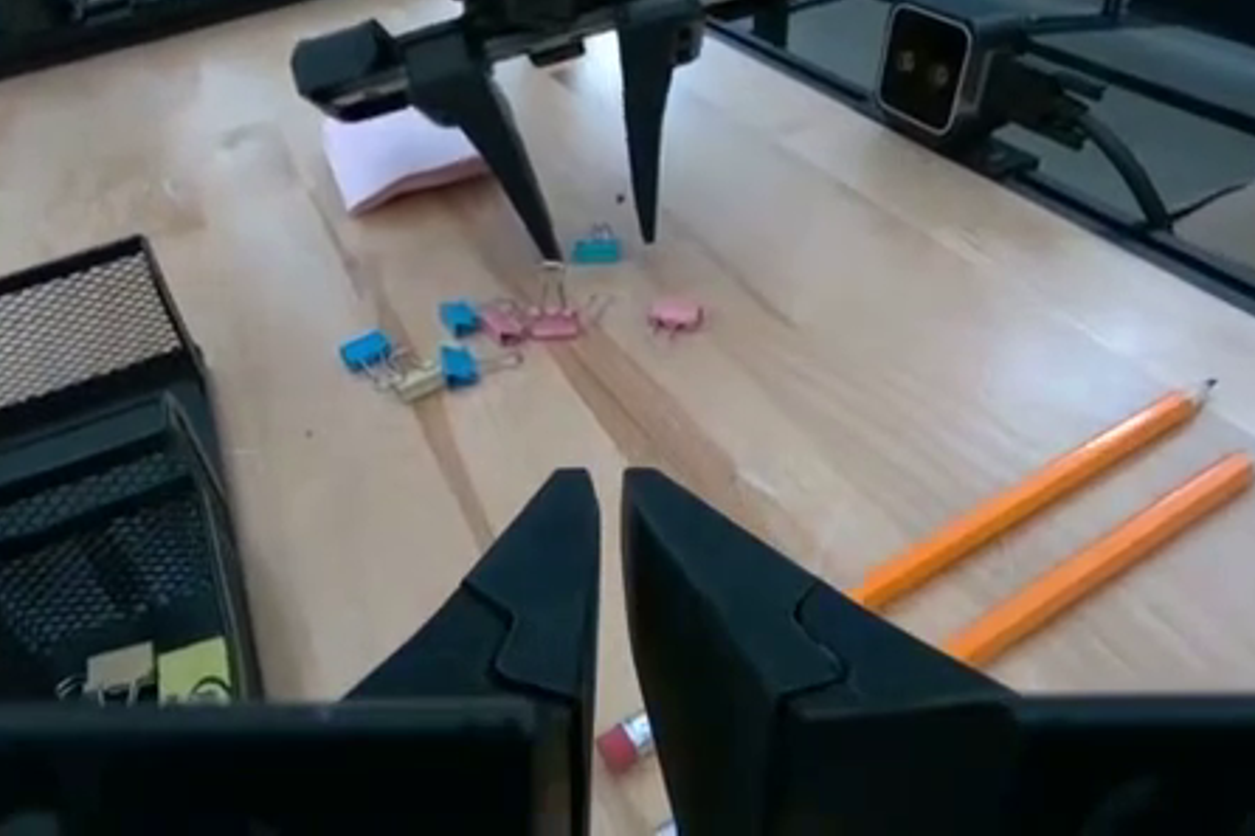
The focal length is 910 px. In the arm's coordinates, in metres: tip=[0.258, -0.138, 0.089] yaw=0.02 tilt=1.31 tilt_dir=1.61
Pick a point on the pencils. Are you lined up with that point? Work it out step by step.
Pencils: at (1053, 485)
Where the gripper would land if lowered vertically: below the image
Gap right in the image: about 0.115 m
Gap up in the image: about 0.084 m
Image right, in the arm's axes = (cos(yaw), sin(yaw)) = (cos(0.02), sin(0.02)) = (1.000, 0.020)
Image up, in the arm's axes = (-sin(yaw), cos(yaw)) = (-0.020, 1.000)
Move = gap right * image right + gap up * image up = 0.115 * (1.000, 0.020) + 0.084 * (-0.020, 1.000) = (0.113, 0.086) m
Goal = tip + move = (0.258, -0.138) + (0.113, 0.086) = (0.371, -0.052) m
Length of the move = sqrt(0.113^2 + 0.086^2) = 0.142 m
Lined up (within 0.02 m)? 0.142 >= 0.02, so no
